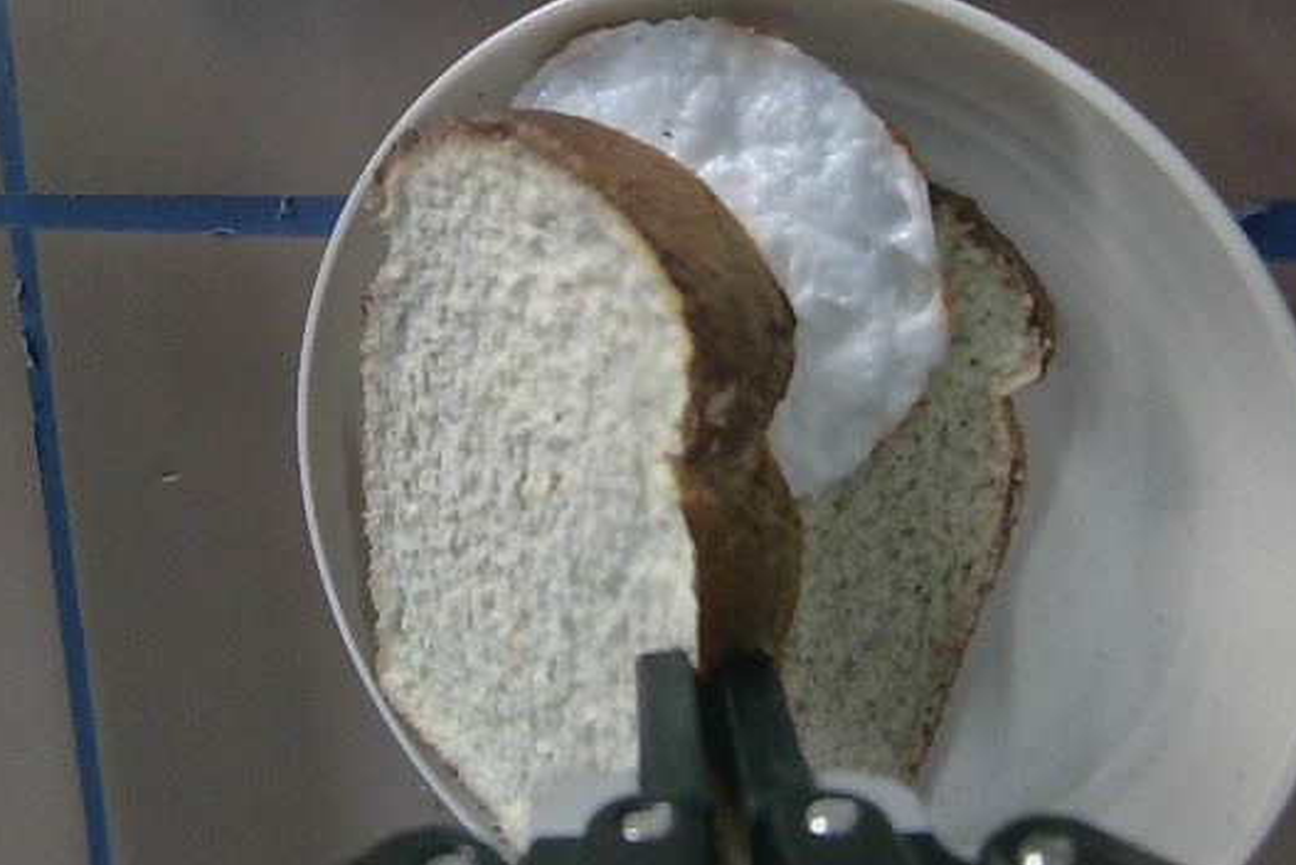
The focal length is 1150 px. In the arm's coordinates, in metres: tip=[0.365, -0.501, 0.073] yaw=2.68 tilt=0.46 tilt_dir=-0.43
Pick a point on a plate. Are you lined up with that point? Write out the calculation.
Plate: pixel (1149, 664)
Where the gripper would land: (827, 585)
Gap right in the image ≈ 0.055 m
Gap up in the image ≈ -0.011 m
Image right, in the arm's axes = (cos(yaw), sin(yaw)) = (cos(2.68), sin(2.68)) = (-0.895, 0.445)
Image up, in the arm's axes = (-sin(yaw), cos(yaw)) = (-0.445, -0.895)
Move = gap right * image right + gap up * image up = 0.055 * (-0.895, 0.445) + (-0.011) * (-0.445, -0.895) = (-0.044, 0.034) m
New position = tip + move = (0.365, -0.501) + (-0.044, 0.034) = (0.321, -0.467) m
Length of the move = sqrt((-0.044)^2 + 0.034^2) = 0.056 m
Lined up (within 0.02 m)? 0.056 >= 0.02, so no
